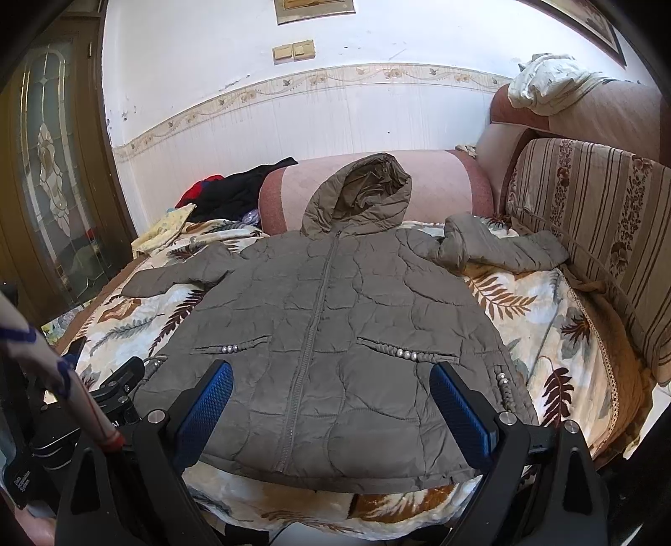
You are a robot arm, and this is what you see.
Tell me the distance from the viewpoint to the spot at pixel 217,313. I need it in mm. About 431 mm.
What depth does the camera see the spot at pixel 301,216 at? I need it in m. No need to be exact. About 0.80 m.
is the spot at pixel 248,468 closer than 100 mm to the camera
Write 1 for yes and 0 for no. 0
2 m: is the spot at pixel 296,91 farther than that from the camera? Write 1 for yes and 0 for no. 0
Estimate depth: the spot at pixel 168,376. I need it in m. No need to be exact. About 0.31 m.
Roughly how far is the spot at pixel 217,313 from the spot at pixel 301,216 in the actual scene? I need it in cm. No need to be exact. About 48 cm.
